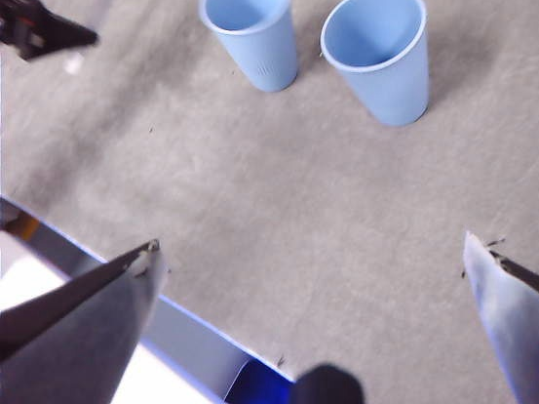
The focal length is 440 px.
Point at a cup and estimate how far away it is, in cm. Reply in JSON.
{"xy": [246, 3], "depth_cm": 44.2}
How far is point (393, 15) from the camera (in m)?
0.37
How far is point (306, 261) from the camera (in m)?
0.39
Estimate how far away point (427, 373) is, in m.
0.32
